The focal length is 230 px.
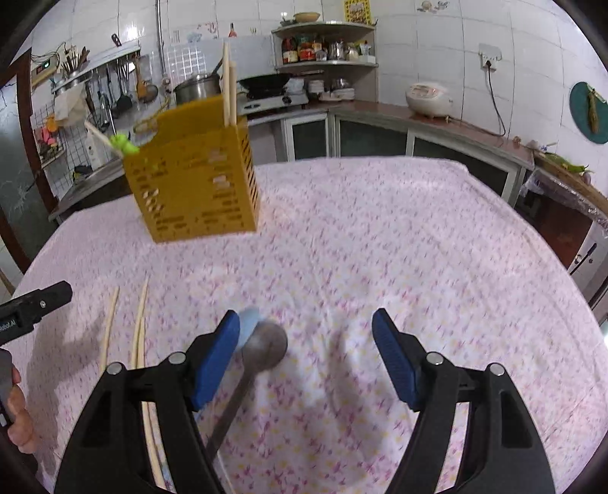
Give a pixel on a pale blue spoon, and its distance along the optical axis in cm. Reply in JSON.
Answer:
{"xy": [249, 321], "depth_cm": 17.9}

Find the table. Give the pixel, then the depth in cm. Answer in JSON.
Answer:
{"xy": [418, 236], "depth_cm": 25.0}

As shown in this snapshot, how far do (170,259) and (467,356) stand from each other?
31.8cm

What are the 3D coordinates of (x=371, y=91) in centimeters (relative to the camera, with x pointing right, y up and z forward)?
(50.3, 119.1, 141.8)

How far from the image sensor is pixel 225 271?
0.228m

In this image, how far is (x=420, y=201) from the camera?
0.308m

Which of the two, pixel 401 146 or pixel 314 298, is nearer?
pixel 314 298

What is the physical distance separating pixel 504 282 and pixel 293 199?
0.293 meters

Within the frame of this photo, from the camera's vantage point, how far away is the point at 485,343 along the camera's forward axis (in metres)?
0.141

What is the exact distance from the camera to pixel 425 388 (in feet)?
0.201

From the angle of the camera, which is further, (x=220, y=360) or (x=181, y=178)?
(x=181, y=178)

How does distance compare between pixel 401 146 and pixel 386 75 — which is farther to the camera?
pixel 386 75

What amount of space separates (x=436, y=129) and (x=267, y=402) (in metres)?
1.041

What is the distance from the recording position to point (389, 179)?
1.186 ft

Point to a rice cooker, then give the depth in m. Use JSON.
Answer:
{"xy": [428, 100], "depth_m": 0.869}

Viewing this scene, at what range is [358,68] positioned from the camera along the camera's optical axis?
1.364 m

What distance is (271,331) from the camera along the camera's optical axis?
0.175 metres

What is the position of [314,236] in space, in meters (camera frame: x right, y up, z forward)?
(0.011, 0.015, 0.262)

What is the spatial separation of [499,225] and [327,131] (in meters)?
1.200

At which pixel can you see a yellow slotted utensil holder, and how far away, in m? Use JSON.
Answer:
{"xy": [198, 179], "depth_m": 0.229}

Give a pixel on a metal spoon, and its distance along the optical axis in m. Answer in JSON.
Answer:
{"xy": [266, 344], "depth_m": 0.166}

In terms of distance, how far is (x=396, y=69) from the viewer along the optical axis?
1161 millimetres
